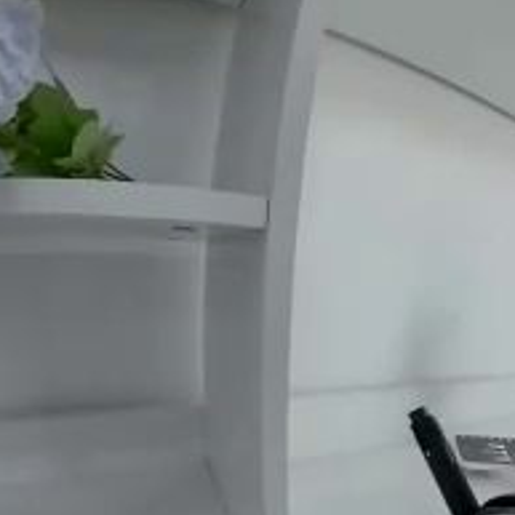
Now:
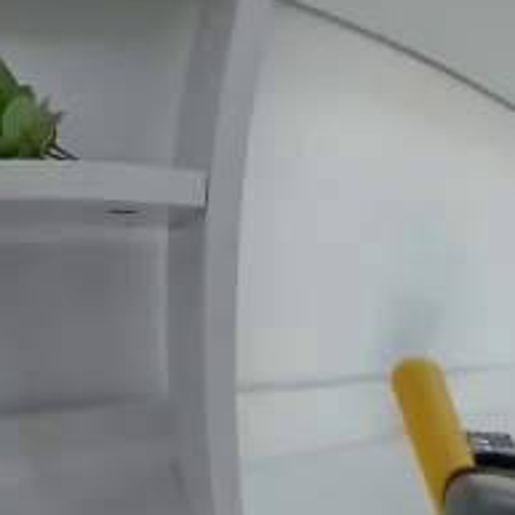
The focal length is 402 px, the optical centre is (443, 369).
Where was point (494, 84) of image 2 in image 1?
[510, 104]
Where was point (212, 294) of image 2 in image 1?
[270, 305]
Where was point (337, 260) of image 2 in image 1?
[363, 273]
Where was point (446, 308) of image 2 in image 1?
[465, 318]
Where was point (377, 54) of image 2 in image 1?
[400, 77]
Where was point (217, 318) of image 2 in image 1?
[274, 326]
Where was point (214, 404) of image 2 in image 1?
[269, 402]
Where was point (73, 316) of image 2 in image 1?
[114, 322]
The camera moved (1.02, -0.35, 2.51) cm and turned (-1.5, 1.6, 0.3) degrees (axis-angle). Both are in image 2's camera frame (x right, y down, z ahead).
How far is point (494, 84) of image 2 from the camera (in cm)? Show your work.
In image 1: (510, 104)
Lens distortion: too large to triangulate
Estimated depth ≈ 49.9 cm
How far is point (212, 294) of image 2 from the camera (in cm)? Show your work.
In image 1: (270, 305)
Lens distortion: too large to triangulate
Estimated depth ≈ 16.1 cm
